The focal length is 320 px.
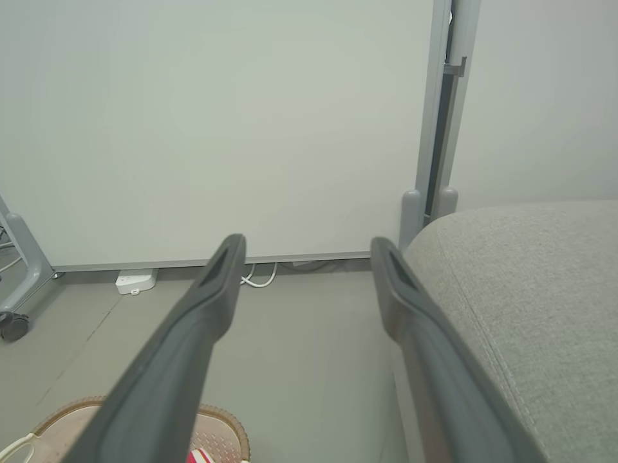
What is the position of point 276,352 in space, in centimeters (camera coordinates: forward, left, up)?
(64.7, 6.7, -25.0)

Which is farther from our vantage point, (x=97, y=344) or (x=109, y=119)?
(x=97, y=344)

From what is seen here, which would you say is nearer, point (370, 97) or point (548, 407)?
point (548, 407)

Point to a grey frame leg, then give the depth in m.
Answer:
[26,257], 0.785 m

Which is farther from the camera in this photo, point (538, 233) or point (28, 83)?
point (28, 83)

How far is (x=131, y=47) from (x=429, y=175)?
639mm

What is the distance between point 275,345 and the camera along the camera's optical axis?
2.169 ft

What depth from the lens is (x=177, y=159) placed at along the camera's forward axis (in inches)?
26.17

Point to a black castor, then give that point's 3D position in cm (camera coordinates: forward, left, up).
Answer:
[15, 326], at (71.1, 68.5, -22.4)

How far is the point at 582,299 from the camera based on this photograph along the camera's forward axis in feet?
0.786

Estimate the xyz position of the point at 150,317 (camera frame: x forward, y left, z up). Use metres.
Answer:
(0.754, 0.381, -0.208)

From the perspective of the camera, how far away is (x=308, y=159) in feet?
2.163

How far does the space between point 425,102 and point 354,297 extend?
0.457 metres

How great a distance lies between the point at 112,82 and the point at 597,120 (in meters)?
0.945

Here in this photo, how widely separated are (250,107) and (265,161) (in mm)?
109

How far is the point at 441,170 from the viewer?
0.669 m

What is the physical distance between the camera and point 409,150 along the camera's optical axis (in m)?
0.646

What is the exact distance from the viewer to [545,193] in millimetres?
684

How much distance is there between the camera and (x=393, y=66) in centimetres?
56.3
